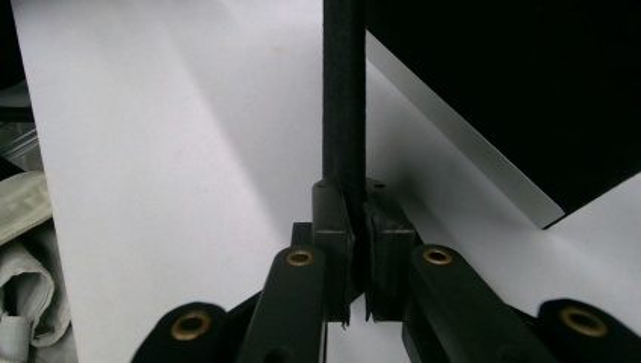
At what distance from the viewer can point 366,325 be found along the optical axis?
13.5 cm

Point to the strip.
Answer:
(343, 99)

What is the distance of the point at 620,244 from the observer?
0.127m

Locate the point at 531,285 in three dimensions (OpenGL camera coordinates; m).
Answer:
(0.083, -0.041, -0.128)

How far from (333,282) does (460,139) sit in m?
0.106

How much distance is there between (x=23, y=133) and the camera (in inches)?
47.15

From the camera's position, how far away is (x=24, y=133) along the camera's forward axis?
1.196 metres

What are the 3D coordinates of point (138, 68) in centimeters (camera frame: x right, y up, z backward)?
(-12.4, 7.6, -22.2)

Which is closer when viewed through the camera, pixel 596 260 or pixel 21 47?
pixel 596 260

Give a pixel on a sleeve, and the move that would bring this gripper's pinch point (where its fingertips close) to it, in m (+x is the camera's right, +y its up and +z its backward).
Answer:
[21, 289], offset (-0.244, -0.079, -0.145)

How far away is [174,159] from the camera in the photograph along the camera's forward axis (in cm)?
18.7

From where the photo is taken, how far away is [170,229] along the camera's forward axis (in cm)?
17.0

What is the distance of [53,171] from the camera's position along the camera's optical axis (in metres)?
0.202

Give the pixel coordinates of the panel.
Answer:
[531, 91]

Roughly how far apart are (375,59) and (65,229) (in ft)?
0.644

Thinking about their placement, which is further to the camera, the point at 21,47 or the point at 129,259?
the point at 21,47

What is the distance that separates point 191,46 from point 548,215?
224 millimetres

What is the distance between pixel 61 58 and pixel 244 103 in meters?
0.164

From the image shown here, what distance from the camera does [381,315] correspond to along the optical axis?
79 millimetres

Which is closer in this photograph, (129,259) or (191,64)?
(129,259)
